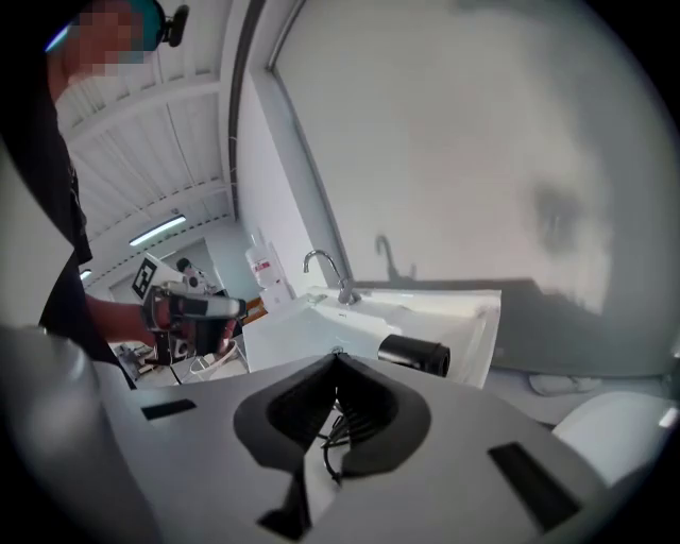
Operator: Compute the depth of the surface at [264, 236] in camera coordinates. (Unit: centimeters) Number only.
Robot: 170.0
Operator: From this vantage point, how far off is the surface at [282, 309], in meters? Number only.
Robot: 0.873
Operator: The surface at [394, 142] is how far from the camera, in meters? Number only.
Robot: 0.416
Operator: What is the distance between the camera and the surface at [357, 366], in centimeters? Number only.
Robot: 8.9
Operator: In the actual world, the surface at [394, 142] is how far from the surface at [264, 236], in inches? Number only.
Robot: 64.8
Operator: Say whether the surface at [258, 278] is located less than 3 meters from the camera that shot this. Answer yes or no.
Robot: Yes
